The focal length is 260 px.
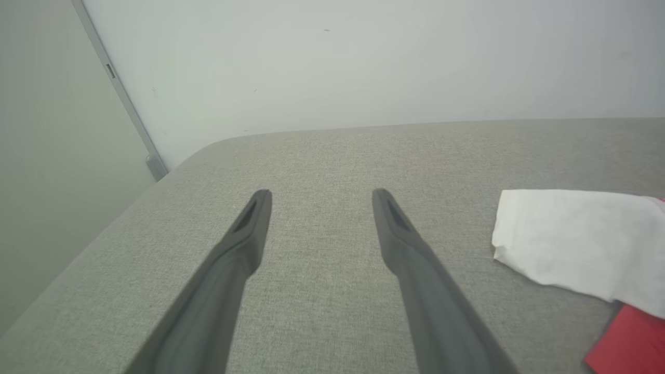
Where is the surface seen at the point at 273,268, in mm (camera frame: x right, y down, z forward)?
(-51, 80, 231)

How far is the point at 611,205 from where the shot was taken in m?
0.18

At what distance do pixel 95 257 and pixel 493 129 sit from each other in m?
0.57

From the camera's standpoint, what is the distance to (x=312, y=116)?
689mm

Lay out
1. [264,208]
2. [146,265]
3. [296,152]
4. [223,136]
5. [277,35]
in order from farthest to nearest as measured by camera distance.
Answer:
[223,136] → [277,35] → [296,152] → [146,265] → [264,208]

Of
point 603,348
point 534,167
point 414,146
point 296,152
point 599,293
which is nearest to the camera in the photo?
point 603,348

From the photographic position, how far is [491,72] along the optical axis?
1.852ft

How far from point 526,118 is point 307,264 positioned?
668 millimetres

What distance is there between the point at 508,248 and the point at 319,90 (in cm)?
55.5

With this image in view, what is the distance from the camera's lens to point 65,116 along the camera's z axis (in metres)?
0.57

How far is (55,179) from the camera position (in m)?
0.55

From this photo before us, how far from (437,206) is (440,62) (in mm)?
450

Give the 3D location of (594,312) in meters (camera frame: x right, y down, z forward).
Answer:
(0.184, 0.092, 0.164)

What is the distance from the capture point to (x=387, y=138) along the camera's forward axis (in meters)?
0.42

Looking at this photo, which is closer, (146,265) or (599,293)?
(599,293)

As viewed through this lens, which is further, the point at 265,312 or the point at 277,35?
the point at 277,35

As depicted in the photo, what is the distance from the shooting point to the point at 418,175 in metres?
0.31

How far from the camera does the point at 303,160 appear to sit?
384 millimetres

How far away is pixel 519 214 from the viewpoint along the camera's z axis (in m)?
0.21

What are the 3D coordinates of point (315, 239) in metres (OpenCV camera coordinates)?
(-0.013, 0.057, 0.249)

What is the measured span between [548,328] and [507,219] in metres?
0.09

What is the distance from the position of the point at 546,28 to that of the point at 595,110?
246 millimetres

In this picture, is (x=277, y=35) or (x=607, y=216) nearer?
(x=607, y=216)
